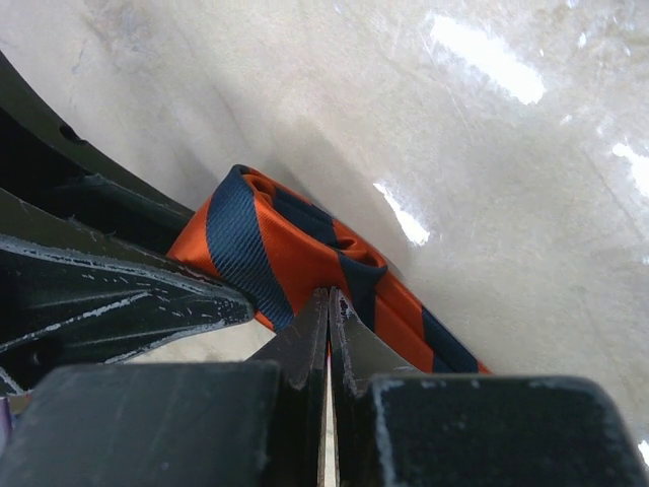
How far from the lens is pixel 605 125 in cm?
11.8

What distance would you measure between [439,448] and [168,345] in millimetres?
238

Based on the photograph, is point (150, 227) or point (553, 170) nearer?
point (553, 170)

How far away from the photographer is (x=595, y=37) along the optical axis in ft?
0.384

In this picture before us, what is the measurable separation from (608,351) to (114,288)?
0.520 feet

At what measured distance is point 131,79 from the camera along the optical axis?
0.227 m

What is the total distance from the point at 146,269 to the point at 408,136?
10.2 centimetres

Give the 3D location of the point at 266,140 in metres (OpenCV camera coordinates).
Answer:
(-0.030, -0.050, 0.183)

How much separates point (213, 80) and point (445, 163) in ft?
0.404

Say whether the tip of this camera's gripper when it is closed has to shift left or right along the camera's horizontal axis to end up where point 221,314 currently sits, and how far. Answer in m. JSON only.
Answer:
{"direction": "left", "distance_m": 0.038}

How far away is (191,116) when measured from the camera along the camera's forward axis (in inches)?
8.10

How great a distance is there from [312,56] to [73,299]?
0.128m

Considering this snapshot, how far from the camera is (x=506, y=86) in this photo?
131 millimetres

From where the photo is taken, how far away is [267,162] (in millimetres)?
184

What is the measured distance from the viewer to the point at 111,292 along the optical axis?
12.7 cm

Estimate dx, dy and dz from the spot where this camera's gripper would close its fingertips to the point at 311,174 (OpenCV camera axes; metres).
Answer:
(-0.008, -0.051, 0.023)

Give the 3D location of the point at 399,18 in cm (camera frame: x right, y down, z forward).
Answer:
(2.5, -8.5, 14.6)

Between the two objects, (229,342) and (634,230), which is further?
(229,342)

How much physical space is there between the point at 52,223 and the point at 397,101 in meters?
0.121

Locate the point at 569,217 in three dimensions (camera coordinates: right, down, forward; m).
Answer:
(0.076, -0.010, 0.126)

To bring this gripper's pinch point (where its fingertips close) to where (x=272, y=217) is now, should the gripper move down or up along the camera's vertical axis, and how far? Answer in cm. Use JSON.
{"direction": "up", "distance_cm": 2.8}

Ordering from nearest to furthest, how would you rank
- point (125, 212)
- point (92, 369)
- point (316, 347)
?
1. point (92, 369)
2. point (316, 347)
3. point (125, 212)

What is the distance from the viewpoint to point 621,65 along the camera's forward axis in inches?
4.52

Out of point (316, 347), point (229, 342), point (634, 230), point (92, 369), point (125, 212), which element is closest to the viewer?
point (92, 369)

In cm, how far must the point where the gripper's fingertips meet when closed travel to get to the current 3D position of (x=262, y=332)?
6.4

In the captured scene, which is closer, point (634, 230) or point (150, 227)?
point (634, 230)

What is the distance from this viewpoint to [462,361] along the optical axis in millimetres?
144
